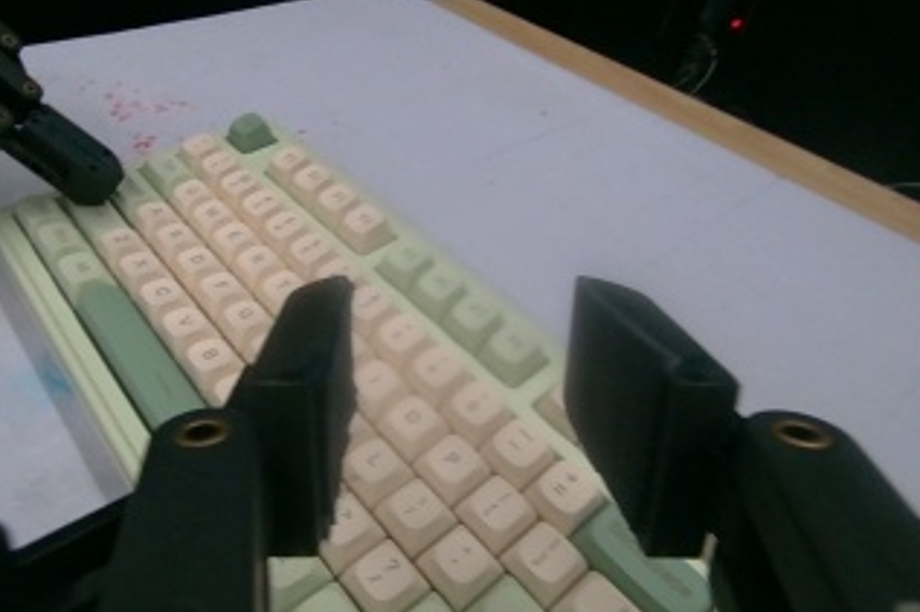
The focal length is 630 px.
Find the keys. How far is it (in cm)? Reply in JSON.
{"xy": [436, 465], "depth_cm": 18.8}
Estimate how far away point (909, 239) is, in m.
0.358
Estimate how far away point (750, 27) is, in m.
1.674
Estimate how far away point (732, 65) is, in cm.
172.9
